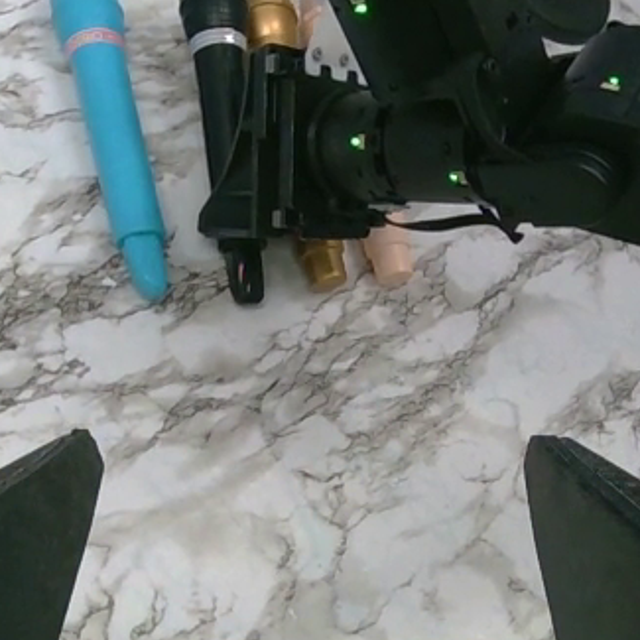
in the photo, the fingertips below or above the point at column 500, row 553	above
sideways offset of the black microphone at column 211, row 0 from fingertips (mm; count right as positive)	-83
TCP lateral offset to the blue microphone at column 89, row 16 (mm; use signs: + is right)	-158
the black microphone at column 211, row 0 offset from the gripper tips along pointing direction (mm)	415
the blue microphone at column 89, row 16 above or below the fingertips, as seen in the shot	above
